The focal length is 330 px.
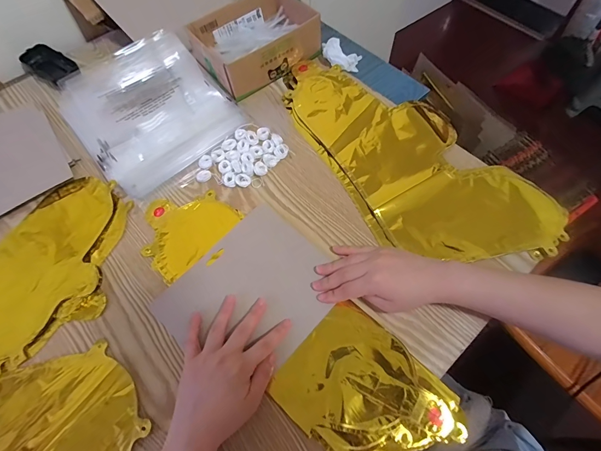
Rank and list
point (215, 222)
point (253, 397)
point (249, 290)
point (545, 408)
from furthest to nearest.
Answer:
point (545, 408) → point (215, 222) → point (249, 290) → point (253, 397)

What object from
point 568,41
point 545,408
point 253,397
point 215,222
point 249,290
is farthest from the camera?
point 568,41

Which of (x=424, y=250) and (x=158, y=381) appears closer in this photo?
(x=158, y=381)

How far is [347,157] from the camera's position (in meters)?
0.47

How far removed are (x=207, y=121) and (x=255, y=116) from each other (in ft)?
0.25

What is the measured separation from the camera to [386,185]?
0.45 m

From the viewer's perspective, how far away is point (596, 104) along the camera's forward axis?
4.810 feet

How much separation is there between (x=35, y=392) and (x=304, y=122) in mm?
476

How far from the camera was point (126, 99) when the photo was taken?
0.53 m

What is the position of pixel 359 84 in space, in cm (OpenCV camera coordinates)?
(9.8, -23.2, 53.8)

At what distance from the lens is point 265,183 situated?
466 mm

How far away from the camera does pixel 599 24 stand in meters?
1.33

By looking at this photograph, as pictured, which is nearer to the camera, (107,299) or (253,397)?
(253,397)

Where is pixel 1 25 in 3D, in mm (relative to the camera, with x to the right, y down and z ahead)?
(-494, -330, 542)

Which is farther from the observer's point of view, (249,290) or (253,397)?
(249,290)

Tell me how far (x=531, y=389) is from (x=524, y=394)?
29 mm

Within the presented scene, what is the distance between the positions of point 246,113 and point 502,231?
1.335 feet

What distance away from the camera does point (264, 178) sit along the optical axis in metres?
0.47

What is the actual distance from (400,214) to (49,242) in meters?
0.47

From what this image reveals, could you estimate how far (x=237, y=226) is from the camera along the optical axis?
43.4 centimetres

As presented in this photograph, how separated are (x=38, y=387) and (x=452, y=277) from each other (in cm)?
46.6

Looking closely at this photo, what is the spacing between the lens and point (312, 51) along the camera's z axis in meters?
0.57

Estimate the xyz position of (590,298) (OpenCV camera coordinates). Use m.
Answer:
(0.299, 0.075, 0.337)
